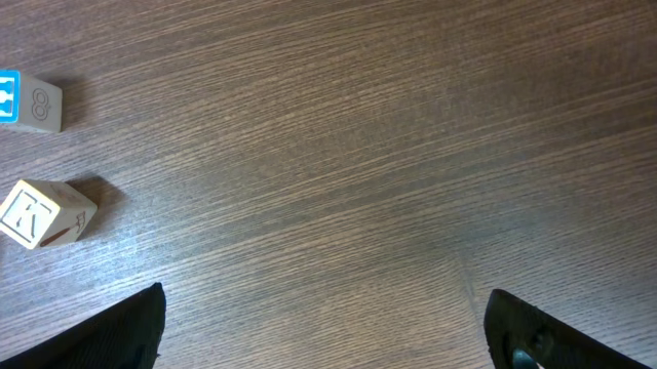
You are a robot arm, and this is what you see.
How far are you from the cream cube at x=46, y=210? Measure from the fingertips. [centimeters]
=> 18 cm
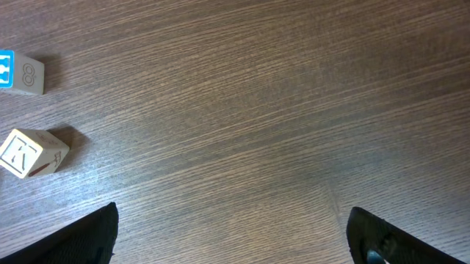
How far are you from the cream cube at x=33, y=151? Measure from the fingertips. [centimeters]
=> 18 cm
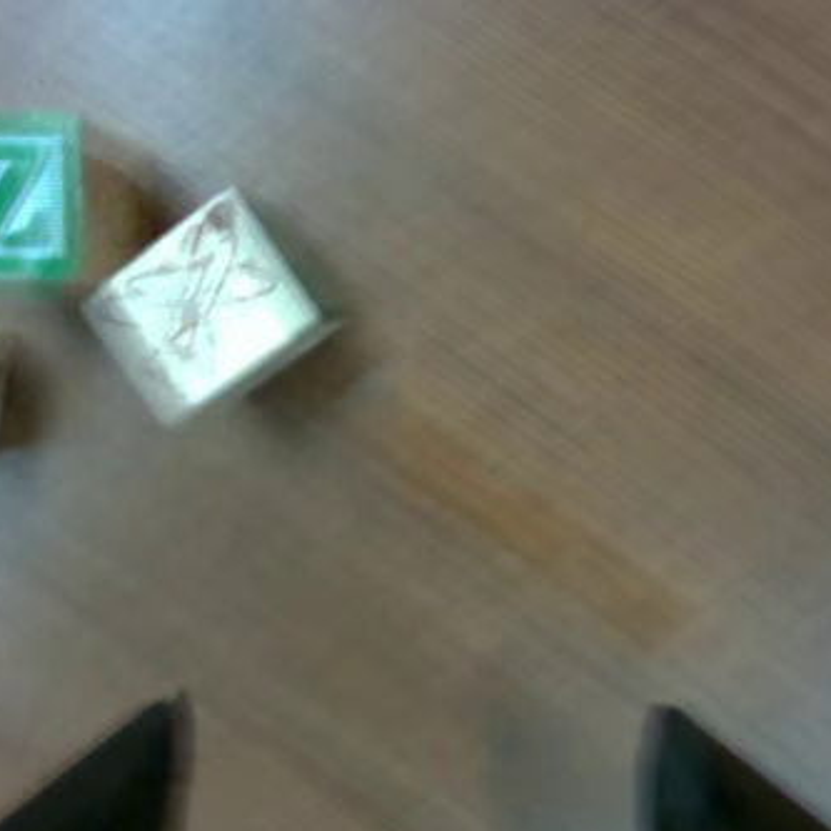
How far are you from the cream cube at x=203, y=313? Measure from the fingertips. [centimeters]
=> 9 cm
